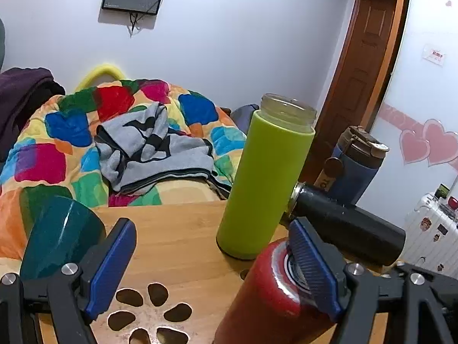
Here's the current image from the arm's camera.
**Question:** Let's figure out how wide the tall green bottle at (280, 135) is. Report lengths in centimeters.
**Answer:** 5.8

**Question:** Tell me the distance from the camera to the tall green bottle at (280, 135). Report lengths in centimeters.
**Answer:** 19.2

